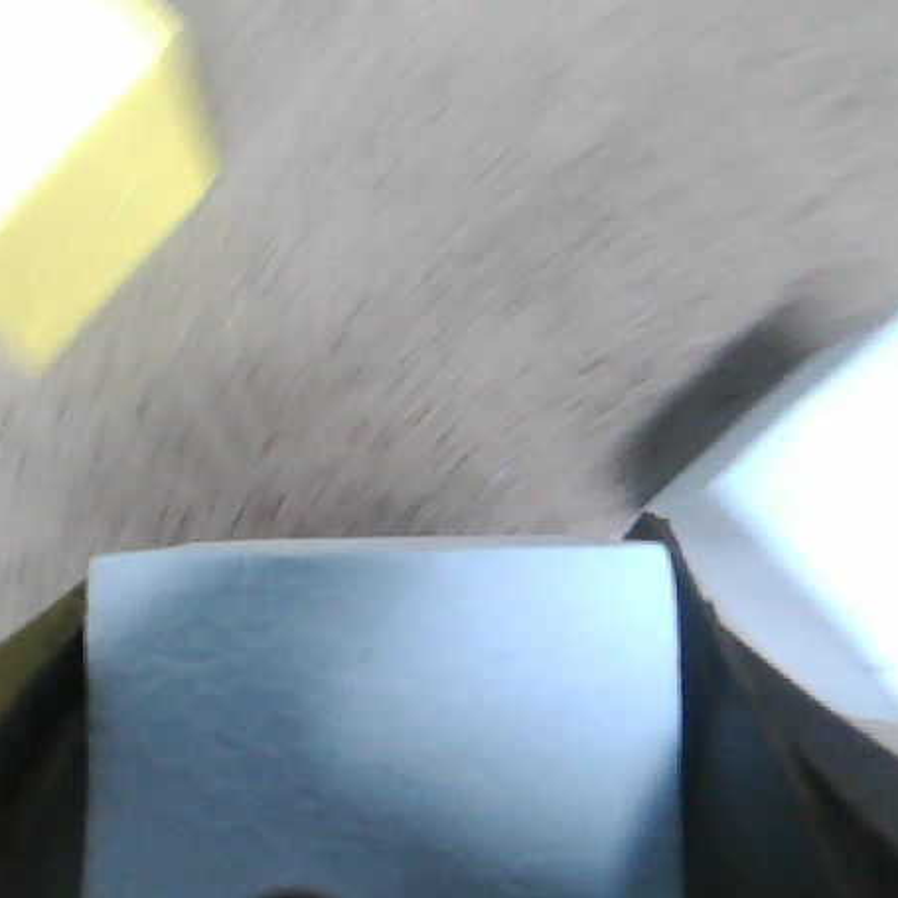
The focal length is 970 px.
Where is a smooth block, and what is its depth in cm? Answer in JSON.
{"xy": [411, 735], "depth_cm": 9.0}
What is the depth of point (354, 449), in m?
0.25
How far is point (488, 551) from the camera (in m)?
0.09
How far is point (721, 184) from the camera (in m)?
0.26
